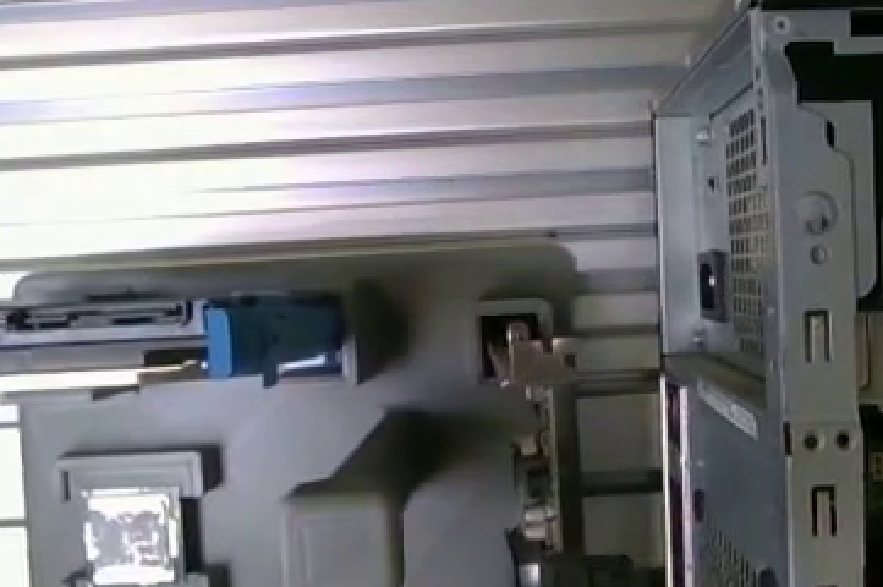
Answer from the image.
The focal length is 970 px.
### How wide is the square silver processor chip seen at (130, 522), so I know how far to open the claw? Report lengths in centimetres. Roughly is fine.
Roughly 4 cm.

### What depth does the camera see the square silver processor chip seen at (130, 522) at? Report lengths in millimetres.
Close to 361 mm.

